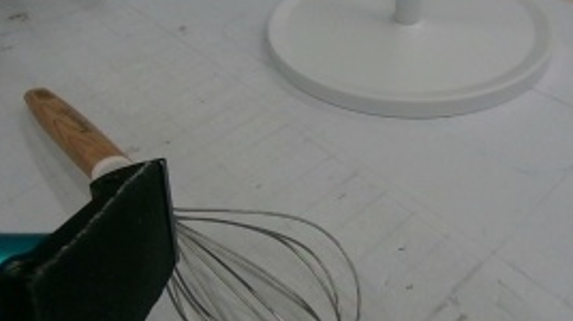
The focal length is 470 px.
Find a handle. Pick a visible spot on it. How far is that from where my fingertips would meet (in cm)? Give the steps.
Where the fingertips would meet: pixel (371, 185), depth ≈ 11.2 cm
Handle: pixel (97, 157), depth ≈ 22.7 cm
Ahead = object depth − fingertip depth = 22.7 − 11.2 = 11.5 cm
Right of the fingertips ≈ -12.5 cm
Down from the fingertips ≈ -0.7 cm
Straight-line distance = √(ahead² + right² + down²) = √(11.5² + (-12.5)² + (-0.7)²) = 17.0 cm
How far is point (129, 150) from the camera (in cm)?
26.5
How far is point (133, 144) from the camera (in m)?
0.27
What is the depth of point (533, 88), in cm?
29.4
